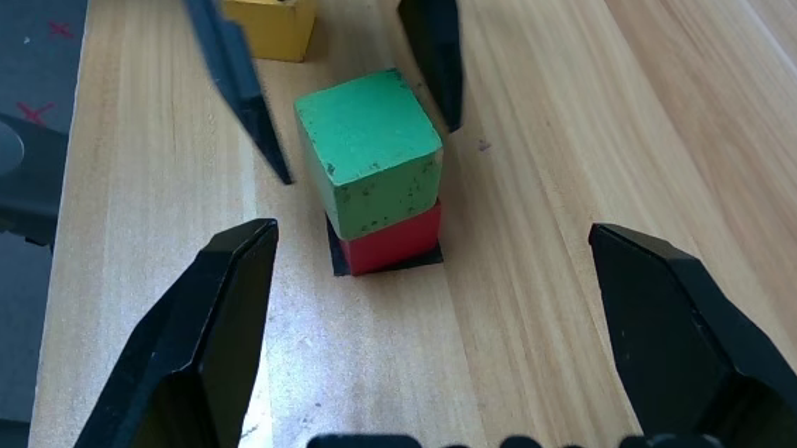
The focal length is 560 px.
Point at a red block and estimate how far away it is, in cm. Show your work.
Pixel: (387, 240)
Opposite edges: (347, 262), (439, 223)
Span in the image = √((439 − 347)² + (262 − 223)²) = 100 px
Real span ≈ 4.2 cm
Distance = focal length × real span / span in the image = 560 × 4.2 / 100 = 23.5 cm
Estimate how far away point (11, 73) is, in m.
1.32
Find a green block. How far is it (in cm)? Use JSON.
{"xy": [368, 145], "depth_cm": 19.3}
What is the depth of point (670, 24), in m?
0.33
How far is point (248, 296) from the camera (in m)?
0.10
